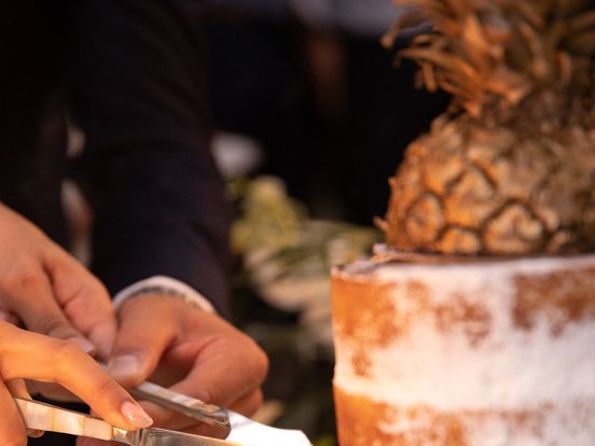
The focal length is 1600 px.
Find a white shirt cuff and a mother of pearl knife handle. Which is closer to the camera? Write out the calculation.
White shirt cuff: at (164, 290), depth ≈ 125.5 cm
Mother of pearl knife handle: at (64, 421), depth ≈ 96.3 cm
Comparison: 96.3 < 125.5
Closer to the camera: mother of pearl knife handle
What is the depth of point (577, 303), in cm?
92.7
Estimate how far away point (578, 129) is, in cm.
98.3
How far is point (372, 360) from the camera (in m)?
0.951
